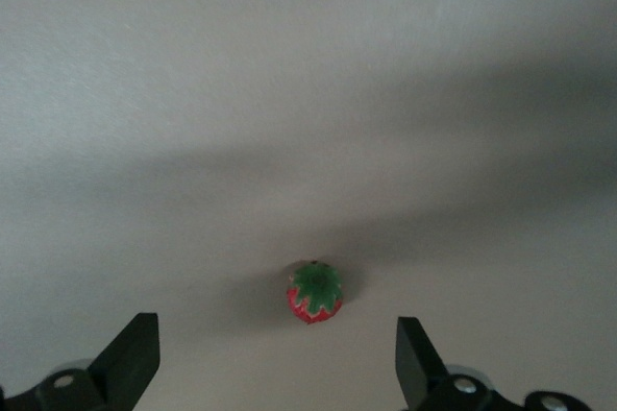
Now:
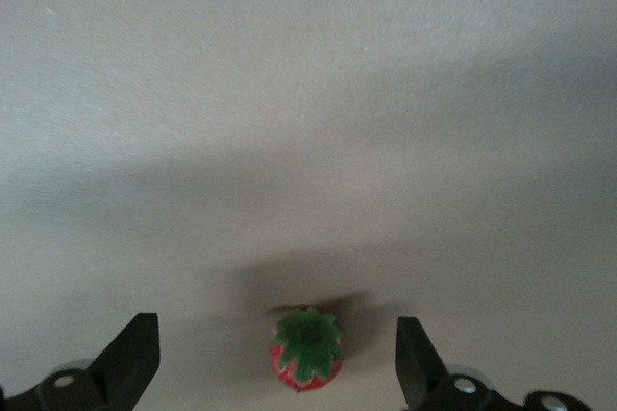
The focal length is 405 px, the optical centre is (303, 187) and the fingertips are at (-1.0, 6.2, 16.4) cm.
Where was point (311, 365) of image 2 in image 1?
[320, 301]
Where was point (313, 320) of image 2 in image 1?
[321, 271]
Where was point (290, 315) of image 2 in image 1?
[303, 266]
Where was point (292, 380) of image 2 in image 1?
[305, 312]
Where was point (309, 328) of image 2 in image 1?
[318, 276]
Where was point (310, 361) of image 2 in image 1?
[319, 299]
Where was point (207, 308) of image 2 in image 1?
[220, 268]
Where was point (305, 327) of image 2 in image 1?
[315, 275]
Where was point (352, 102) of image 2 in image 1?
[355, 107]
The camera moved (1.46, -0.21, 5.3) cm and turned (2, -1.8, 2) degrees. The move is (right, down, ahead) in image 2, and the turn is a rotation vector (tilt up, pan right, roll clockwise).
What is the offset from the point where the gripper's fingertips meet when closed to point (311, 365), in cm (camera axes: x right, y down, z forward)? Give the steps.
Match in image 1: (320, 301)
Lens distortion: small
Corrected for the turn = (320, 301) rotated by (-2, 1.8, -2) degrees = (337, 316)
Parallax in y = 316 − 365 = -49 px
Pixels from centre = 316 − 187 = 129 px
Depth = (focal length × move down − pixels from centre × move ahead) ÷ parallax = (405 × (-0.21) − 129 × 5.3) ÷ (-49) = (-85.05 − 683.7) ÷ (-49) = -768.75 ÷ (-49) = 15.7 cm
Right of the camera = (x − centre x) × depth ÷ focal length = (311 − 303) × 15.7 ÷ 405 = 0.3 cm
Down from the camera = (y − centre y) × depth ÷ focal length = (365 − 187) × 15.7 ÷ 405 = 6.9 cm
From the fingertips = (right, down, depth) − fingertips = (0.3, 6.9, 15.7) − (-1.0, 6.2, 16.4) = (1.3, 0.7, -0.7) cm
Would the fingertips close on that exact spot? yes
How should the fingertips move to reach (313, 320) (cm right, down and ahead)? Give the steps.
Match in image 1: (321, 271)
Lens distortion: small
Corrected for the turn = (321, 271) rotated by (-2, 1.8, -2) degrees = (337, 285)
Parallax in y = 285 − 320 = -35 px
Pixels from centre = 285 − 187 = 98 px
Depth = (focal length × move down − pixels from centre × move ahead) ÷ parallax = (405 × (-0.21) − 98 × 5.3) ÷ (-35) = (-85.05 − 519.4) ÷ (-35) = -604.45 ÷ (-35) = 17.3 cm
Right of the camera = (x − centre x) × depth ÷ focal length = (313 − 303) × 17.3 ÷ 405 = 0.4 cm
Down from the camera = (y − centre y) × depth ÷ focal length = (320 − 187) × 17.3 ÷ 405 = 5.7 cm
From the fingertips = (right, down, depth) − fingertips = (0.4, 5.7, 17.3) − (-1.0, 6.2, 16.4) = (1.4, -0.5, 0.9) cm
Would the fingertips close on that exact spot? maybe
